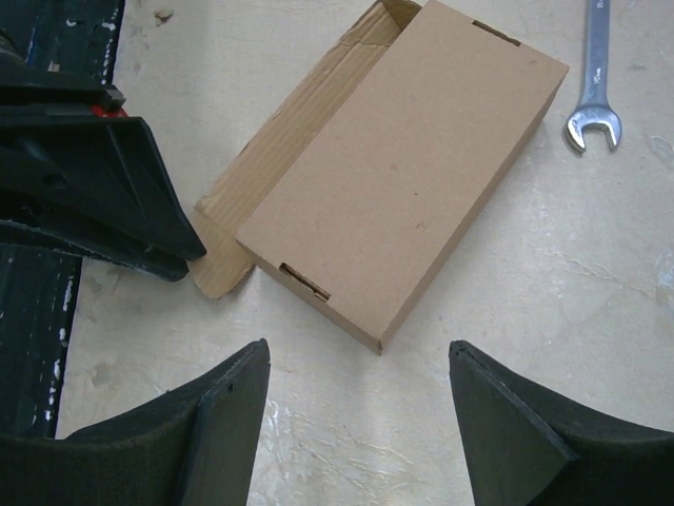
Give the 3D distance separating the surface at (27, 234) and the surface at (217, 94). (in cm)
approximately 16.2 cm
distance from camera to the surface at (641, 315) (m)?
approximately 0.241 m
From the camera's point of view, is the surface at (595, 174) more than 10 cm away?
yes
